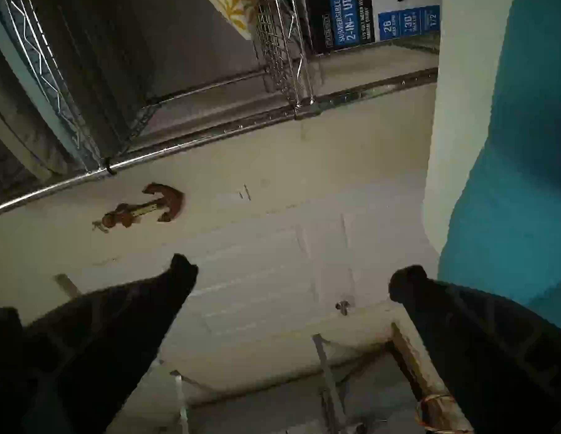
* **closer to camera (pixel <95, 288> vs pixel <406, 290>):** pixel <406, 290>
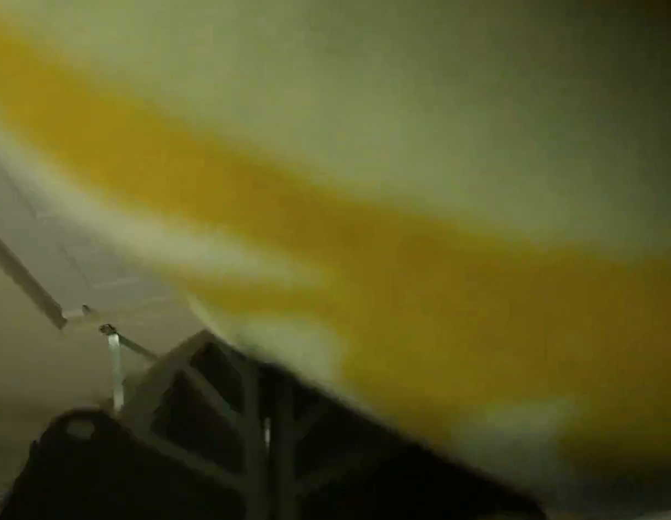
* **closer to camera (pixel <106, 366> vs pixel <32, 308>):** pixel <32, 308>
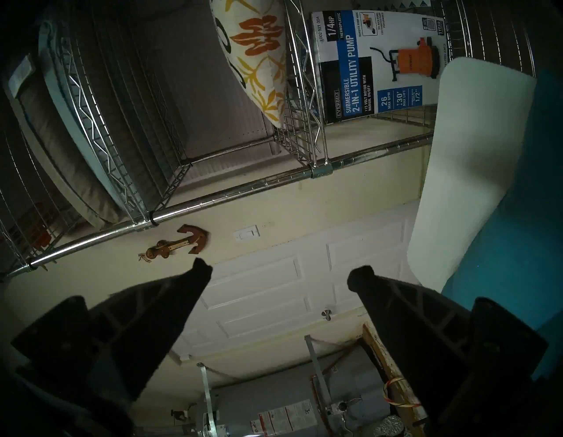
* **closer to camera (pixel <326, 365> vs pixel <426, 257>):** pixel <426, 257>
